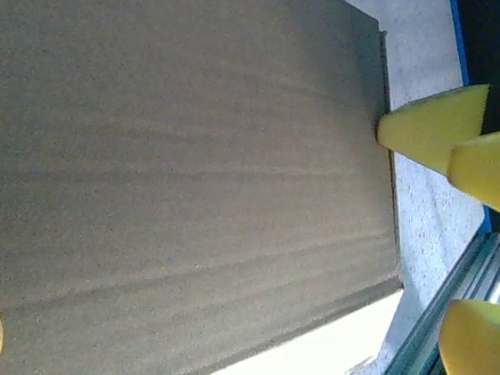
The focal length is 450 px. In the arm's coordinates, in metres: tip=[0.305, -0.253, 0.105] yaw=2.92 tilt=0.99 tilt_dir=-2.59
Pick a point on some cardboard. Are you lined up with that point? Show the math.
Cardboard: pixel (114, 114)
Going straight down, the gripper lands at: (107, 298)
Offset right in the picture ≈ 0.000 m
Offset up in the picture ≈ 0.051 m
Picture right, in the arm's axes = (cos(yaw), sin(yaw)) = (cos(2.92), sin(2.92)) = (-0.976, 0.220)
Picture up, in the arm's axes = (-sin(yaw), cos(yaw)) = (-0.220, -0.976)
Move = offset right × picture right + offset up × picture up = 0.000 × (-0.976, 0.220) + 0.051 × (-0.220, -0.976) = (-0.011, -0.050) m
New position = tip + move = (0.305, -0.253) + (-0.011, -0.050) = (0.294, -0.303) m
Distance to move = √((-0.011)² + (-0.050)²) = 0.051 m
Lined up (within 0.02 m)? 0.051 ≥ 0.02, so no
